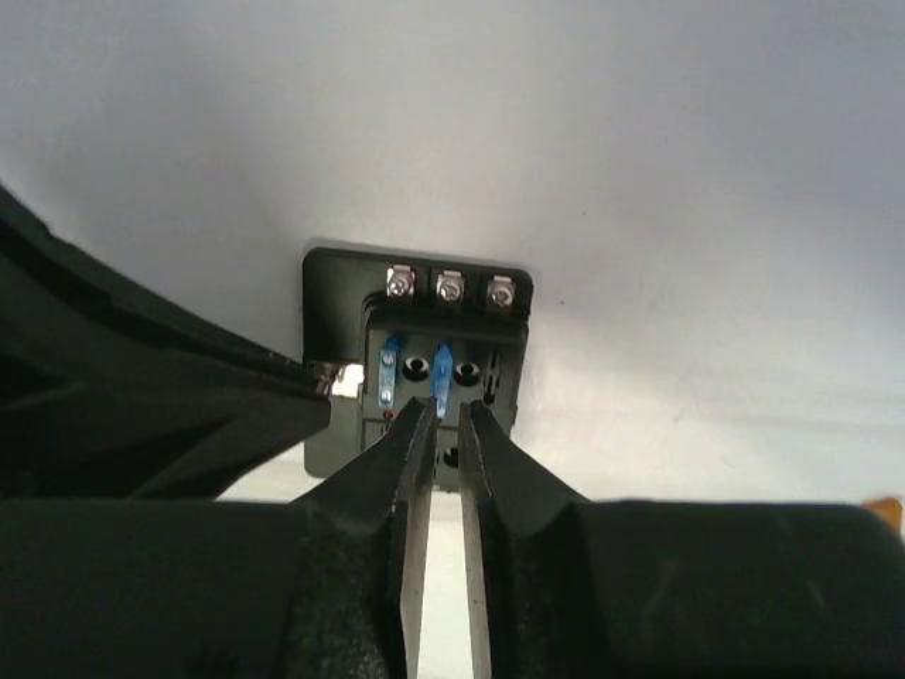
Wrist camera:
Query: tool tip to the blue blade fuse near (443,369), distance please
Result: Approximately 16mm
